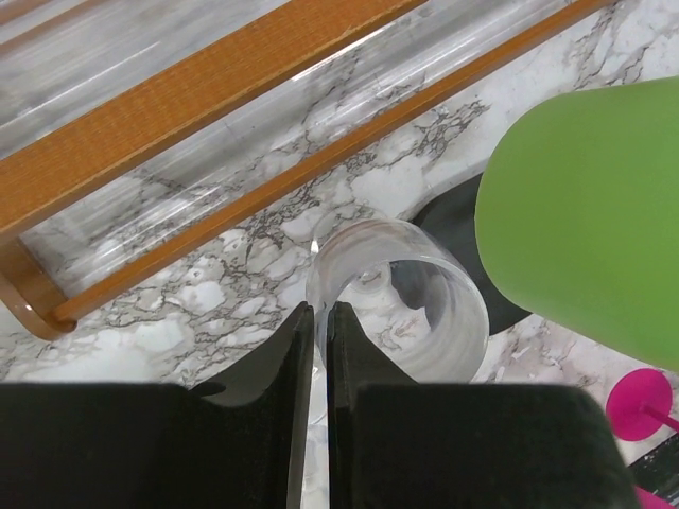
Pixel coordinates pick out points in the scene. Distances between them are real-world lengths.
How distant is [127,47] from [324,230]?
0.580ft

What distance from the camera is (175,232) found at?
0.291 m

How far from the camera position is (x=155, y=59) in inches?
10.68

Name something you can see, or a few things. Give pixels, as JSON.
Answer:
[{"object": "clear wine glass", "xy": [397, 309]}]

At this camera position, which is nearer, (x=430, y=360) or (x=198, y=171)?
(x=430, y=360)

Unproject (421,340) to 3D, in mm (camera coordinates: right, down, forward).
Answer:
(36, 37, 191)

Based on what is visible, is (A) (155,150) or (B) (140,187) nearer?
(A) (155,150)

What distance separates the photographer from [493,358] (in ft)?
1.174

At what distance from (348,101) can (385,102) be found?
0.092 feet

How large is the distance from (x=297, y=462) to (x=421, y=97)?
25.7 centimetres

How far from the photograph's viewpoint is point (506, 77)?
0.321 meters

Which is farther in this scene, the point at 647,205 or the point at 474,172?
the point at 474,172

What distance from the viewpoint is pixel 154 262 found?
10.34 inches

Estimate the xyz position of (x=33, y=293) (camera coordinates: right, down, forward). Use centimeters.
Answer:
(-19.0, 2.0, 25.1)

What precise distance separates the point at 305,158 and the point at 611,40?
274mm

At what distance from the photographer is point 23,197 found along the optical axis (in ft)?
0.421

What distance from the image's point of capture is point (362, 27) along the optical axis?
0.142 meters

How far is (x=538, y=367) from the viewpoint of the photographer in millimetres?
369
